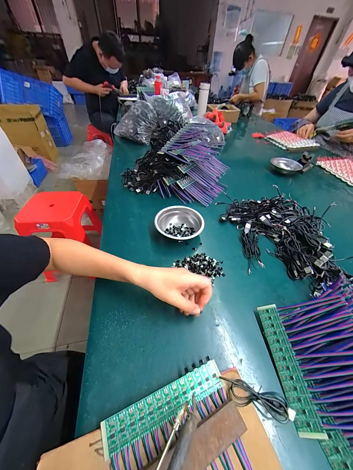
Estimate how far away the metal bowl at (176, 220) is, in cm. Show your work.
Edge pixels: (153, 222), (204, 222)
Physical span ~ 13.7 cm
Span in the image = 204 - 153 = 51 px
Focal length ~ 170 px
Depth = focal length * physical span / span in the image = 170 * 13.7 / 51 = 45.7 cm
